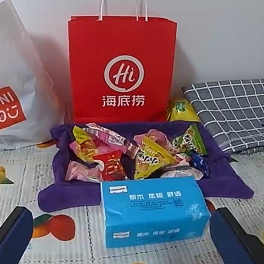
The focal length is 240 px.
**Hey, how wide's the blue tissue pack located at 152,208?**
approx. 98 mm

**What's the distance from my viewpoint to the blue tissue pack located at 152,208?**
approx. 320 mm

